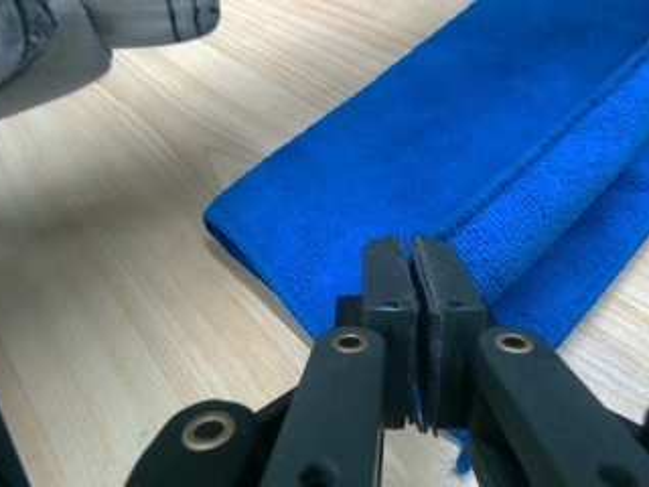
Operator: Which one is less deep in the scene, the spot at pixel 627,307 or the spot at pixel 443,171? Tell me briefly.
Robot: That would be the spot at pixel 627,307.
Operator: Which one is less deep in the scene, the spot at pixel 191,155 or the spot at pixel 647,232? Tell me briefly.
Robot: That would be the spot at pixel 647,232.
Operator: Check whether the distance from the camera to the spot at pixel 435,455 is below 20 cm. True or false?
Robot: true
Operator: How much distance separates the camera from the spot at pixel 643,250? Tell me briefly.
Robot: Somewhere near 14.8 cm.
